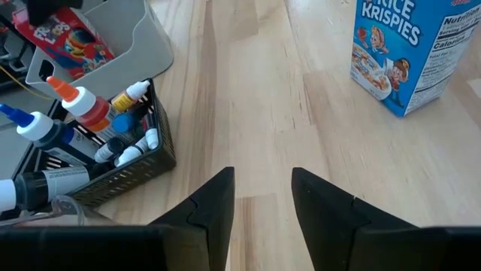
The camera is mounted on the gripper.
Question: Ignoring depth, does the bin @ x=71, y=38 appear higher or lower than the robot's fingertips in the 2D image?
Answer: The bin @ x=71, y=38 is higher in the 2D image.

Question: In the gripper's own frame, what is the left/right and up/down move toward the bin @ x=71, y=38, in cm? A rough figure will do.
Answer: Move 27 centimetres to the left and 7 centimetres up.

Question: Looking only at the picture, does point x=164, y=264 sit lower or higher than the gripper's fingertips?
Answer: Point x=164, y=264 is lower in the picture.

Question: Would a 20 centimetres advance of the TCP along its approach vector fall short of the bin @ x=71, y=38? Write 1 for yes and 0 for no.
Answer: 1

